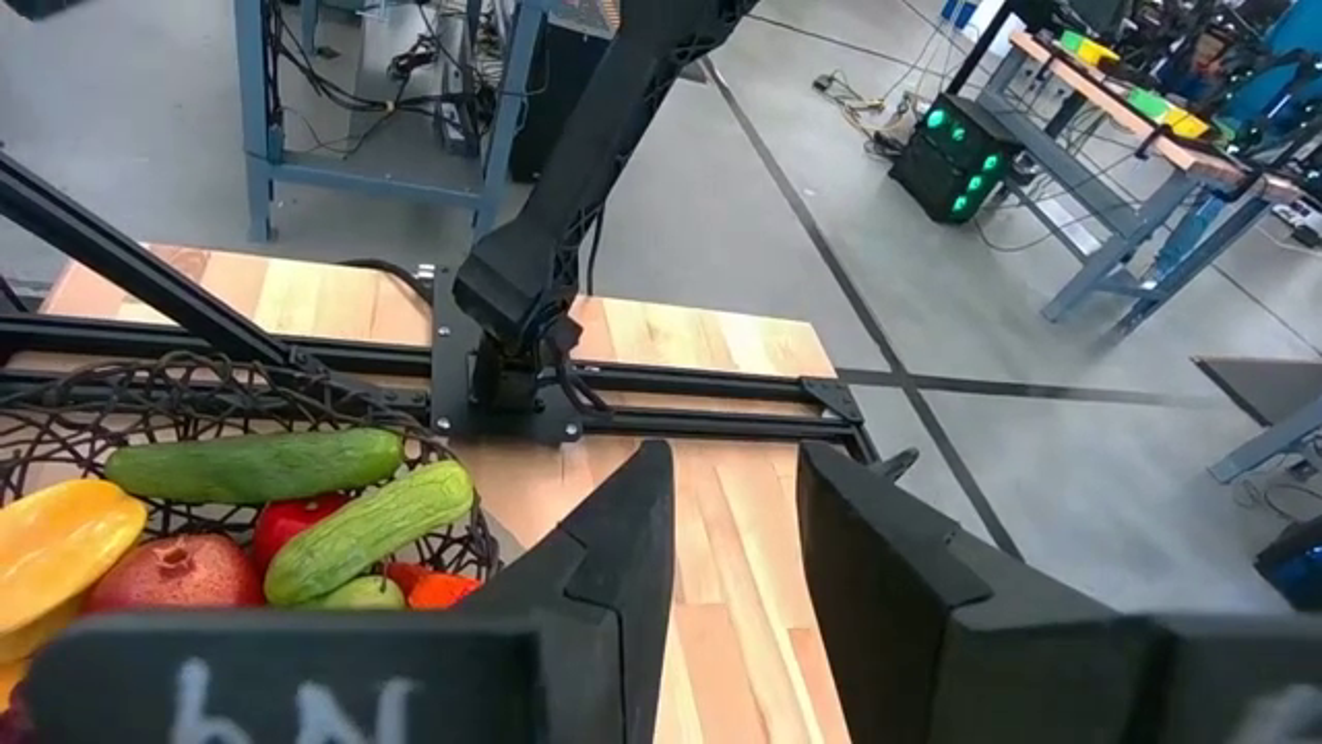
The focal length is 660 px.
Nudging the cucumber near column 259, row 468 so it sits nearer the image's vertical centre line means moving it which way, left or right? right
If this photo were printed on thin paper and viewed from the back against a light, which side would the cucumber be on, right or left? right
